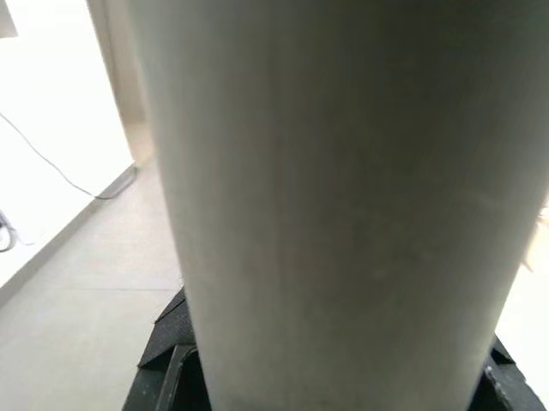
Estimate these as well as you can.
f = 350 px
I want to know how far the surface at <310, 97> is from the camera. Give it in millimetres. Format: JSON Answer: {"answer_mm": 45}
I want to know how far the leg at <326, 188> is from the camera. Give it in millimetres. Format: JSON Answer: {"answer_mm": 48}
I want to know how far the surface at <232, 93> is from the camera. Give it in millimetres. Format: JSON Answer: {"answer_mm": 46}
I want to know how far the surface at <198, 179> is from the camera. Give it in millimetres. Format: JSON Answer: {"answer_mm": 52}
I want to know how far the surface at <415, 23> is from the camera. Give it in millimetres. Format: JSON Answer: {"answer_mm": 42}
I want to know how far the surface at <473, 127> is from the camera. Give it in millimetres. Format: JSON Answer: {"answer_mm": 46}
